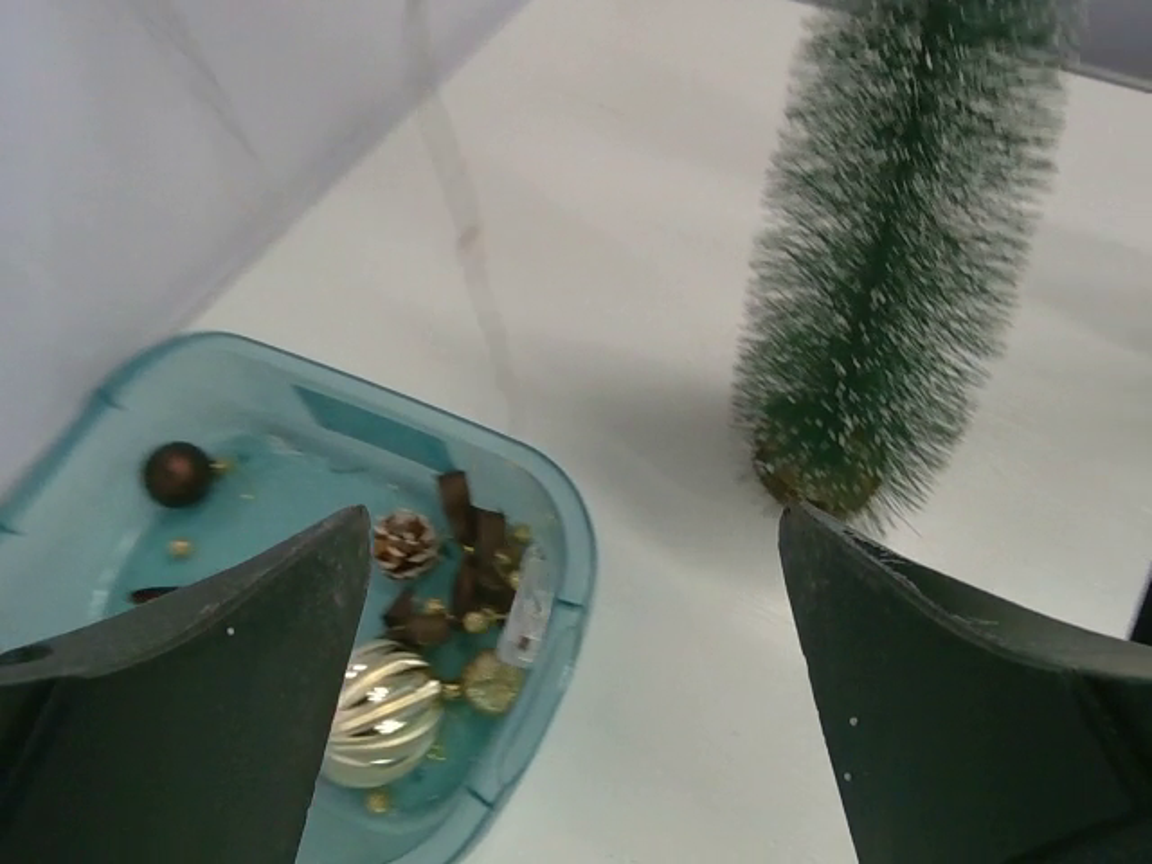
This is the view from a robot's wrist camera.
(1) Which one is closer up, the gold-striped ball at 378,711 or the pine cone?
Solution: The gold-striped ball
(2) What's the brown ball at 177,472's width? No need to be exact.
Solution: 2 inches
